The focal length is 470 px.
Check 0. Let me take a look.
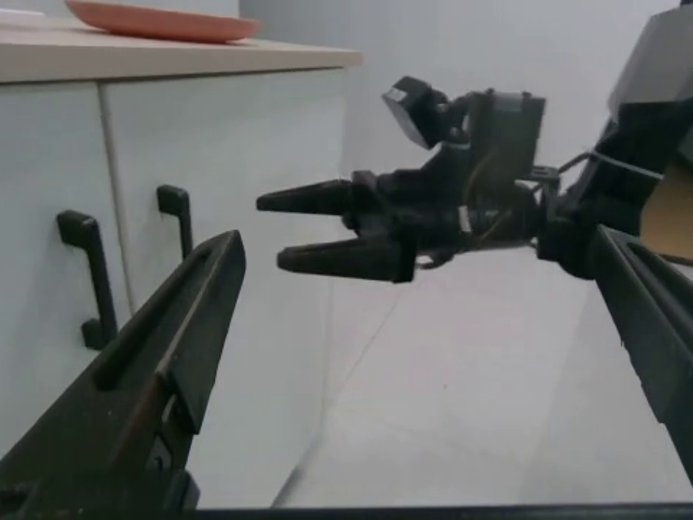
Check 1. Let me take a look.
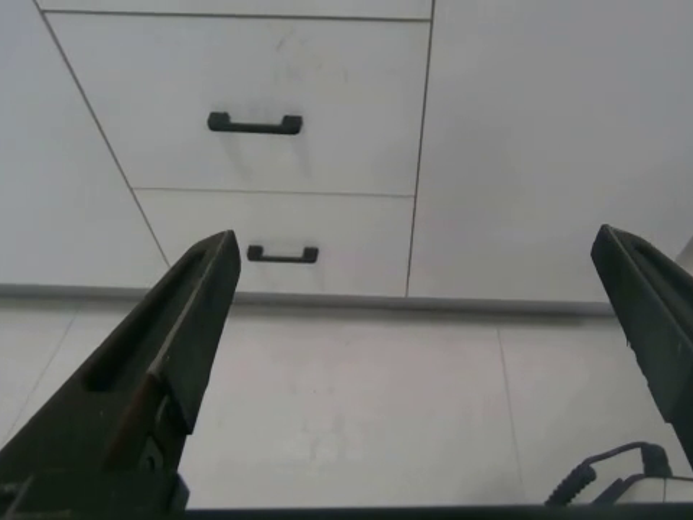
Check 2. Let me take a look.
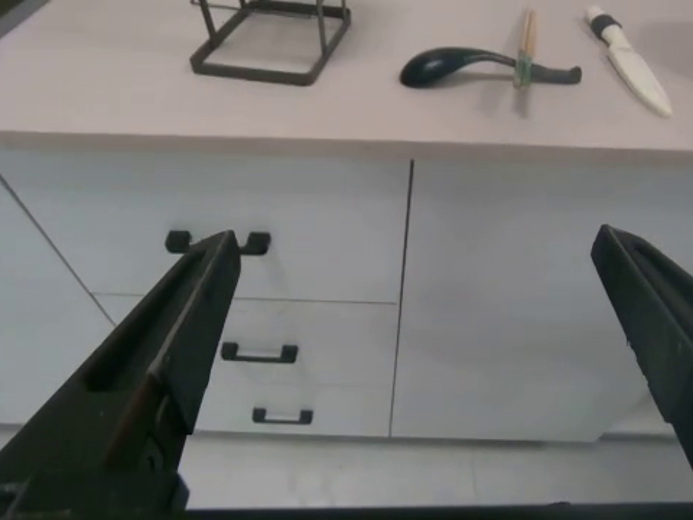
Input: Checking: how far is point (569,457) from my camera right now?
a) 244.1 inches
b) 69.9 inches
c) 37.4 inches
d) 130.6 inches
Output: c) 37.4 inches
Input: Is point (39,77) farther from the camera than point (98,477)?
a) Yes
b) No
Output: a) Yes
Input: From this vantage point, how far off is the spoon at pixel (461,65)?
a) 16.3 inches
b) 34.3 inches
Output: a) 16.3 inches
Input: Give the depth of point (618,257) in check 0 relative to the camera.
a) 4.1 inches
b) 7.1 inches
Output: a) 4.1 inches
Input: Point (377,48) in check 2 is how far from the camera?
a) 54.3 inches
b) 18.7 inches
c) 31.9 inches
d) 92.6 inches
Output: b) 18.7 inches
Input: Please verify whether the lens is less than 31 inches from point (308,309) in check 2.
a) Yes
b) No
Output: a) Yes
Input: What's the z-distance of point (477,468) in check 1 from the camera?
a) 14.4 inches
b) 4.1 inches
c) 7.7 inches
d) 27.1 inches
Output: d) 27.1 inches
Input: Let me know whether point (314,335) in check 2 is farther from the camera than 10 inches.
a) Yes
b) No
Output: a) Yes
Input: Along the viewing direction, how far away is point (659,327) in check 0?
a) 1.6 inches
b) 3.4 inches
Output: b) 3.4 inches
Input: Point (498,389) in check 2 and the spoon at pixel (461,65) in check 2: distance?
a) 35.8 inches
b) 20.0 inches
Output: b) 20.0 inches
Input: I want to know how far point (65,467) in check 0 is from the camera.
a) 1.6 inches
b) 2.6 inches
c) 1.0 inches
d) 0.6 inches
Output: b) 2.6 inches
